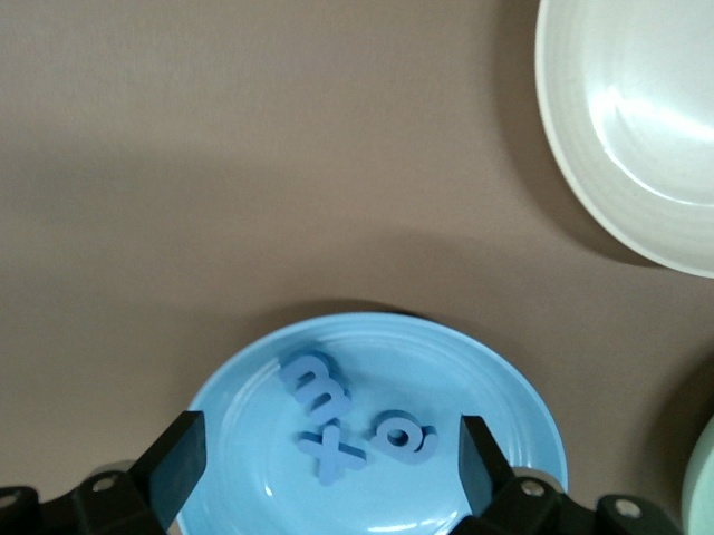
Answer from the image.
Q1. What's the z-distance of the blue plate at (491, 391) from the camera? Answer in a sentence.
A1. The distance between the lens and the blue plate at (491, 391) is 21.7 centimetres.

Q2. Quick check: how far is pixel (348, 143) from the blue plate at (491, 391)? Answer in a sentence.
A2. Going straight from pixel (348, 143) to the blue plate at (491, 391) covers 14.0 centimetres.

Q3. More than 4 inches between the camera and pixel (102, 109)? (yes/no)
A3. Yes.

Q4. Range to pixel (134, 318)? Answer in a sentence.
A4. Along the camera's viewing axis, pixel (134, 318) is 22.2 centimetres out.

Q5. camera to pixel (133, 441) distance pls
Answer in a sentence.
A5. The camera is separated from pixel (133, 441) by 24.0 centimetres.

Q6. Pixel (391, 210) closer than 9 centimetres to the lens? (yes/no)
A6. No.

